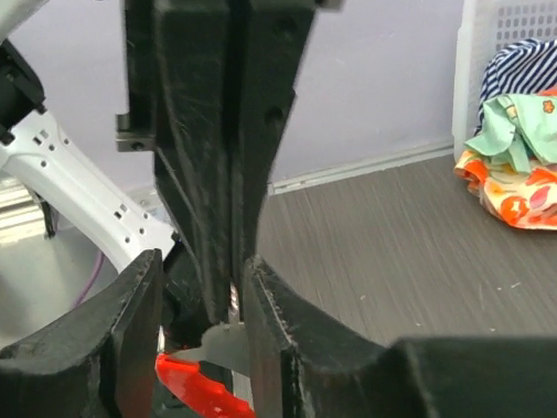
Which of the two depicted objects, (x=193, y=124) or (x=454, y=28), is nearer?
(x=193, y=124)

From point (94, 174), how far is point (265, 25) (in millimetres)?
353

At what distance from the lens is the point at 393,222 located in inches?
26.69

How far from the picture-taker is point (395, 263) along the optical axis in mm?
628

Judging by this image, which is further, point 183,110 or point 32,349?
point 183,110

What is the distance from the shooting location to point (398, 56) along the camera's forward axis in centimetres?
73.0

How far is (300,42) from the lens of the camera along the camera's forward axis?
16.0cm

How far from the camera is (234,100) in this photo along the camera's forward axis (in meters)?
0.17

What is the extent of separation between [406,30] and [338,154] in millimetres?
224

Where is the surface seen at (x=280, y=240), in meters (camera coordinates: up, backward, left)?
(-0.045, -0.686, -0.001)

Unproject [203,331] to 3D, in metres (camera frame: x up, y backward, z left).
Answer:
(-0.140, -0.539, 0.086)

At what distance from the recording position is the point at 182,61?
151 millimetres

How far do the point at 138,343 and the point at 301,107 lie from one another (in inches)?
27.41

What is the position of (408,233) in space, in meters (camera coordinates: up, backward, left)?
(-0.032, -0.658, -0.168)

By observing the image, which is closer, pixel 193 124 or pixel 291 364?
pixel 291 364

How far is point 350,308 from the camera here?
58.8 centimetres

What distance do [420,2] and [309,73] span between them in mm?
173

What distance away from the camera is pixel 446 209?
68.0cm

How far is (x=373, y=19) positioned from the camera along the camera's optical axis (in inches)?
26.95

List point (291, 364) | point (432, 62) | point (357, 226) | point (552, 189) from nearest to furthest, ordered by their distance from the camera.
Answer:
point (291, 364) → point (552, 189) → point (357, 226) → point (432, 62)

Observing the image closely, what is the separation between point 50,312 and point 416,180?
0.57m

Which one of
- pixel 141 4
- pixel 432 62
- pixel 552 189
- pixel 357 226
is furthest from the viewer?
pixel 432 62

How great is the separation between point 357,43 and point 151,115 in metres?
0.56
